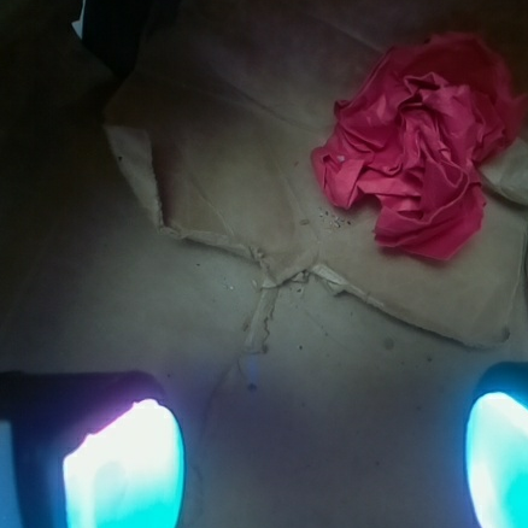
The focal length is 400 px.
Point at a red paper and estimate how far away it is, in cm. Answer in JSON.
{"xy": [436, 110], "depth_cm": 10.9}
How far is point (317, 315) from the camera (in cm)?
13.3
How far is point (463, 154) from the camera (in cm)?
11.2
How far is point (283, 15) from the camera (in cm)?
12.9
